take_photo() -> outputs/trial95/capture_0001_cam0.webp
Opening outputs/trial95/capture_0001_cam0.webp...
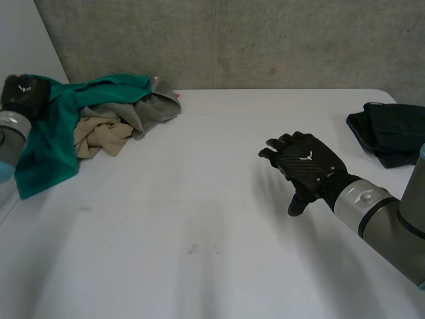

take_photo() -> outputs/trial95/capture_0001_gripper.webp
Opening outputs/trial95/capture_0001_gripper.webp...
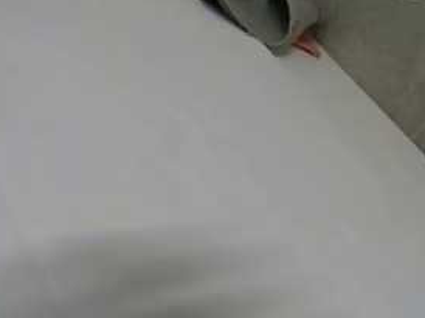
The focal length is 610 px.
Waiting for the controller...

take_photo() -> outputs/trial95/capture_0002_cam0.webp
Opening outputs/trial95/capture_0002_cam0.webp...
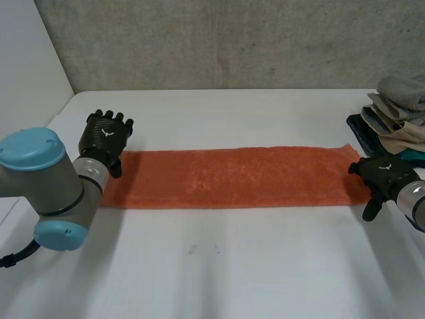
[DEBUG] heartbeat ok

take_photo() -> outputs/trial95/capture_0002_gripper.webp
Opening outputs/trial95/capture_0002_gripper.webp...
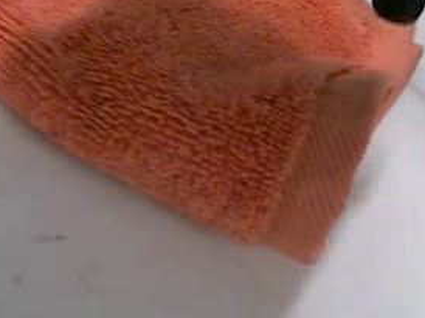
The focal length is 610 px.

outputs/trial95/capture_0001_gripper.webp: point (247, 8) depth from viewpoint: 63.3 cm
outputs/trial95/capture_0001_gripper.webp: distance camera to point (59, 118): 32.2 cm
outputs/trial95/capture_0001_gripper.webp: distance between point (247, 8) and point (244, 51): 8.3 cm
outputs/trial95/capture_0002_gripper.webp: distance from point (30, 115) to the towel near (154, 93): 3.6 cm
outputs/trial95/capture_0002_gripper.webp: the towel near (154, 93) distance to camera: 17.4 cm
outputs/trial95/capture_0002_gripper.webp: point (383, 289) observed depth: 18.3 cm
